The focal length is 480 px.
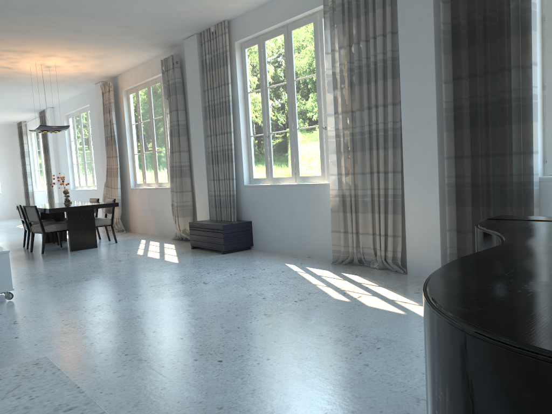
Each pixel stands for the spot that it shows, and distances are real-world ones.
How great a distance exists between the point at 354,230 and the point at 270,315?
6.18 feet

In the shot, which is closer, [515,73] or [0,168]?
[515,73]

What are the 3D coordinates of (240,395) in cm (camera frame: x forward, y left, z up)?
(237, 18, -90)

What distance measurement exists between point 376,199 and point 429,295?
13.1ft

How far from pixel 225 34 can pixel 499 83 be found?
4090 mm

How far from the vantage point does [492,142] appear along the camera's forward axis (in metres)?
4.03

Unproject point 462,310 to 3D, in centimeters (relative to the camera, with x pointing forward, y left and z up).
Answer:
(87, -34, -18)

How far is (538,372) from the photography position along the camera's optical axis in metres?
0.68

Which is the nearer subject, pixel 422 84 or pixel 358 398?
pixel 358 398

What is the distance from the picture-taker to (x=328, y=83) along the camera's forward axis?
5.32 metres

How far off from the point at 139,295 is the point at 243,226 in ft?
7.88

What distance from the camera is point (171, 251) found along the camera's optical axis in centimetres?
709

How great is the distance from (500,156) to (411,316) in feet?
5.08

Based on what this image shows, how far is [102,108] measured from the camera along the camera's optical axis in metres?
10.3

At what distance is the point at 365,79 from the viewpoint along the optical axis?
4.90m

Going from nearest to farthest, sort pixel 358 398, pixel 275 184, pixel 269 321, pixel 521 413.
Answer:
pixel 521 413
pixel 358 398
pixel 269 321
pixel 275 184

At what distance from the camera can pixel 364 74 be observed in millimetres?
4901

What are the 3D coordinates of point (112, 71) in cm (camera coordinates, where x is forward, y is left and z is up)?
(943, 322, 278)

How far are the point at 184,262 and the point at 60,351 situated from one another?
9.78ft

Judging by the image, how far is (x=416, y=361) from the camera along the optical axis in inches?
104

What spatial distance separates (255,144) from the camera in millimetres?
6730

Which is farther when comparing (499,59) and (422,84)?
(422,84)

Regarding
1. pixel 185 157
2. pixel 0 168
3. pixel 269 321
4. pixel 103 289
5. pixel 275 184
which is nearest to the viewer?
pixel 269 321
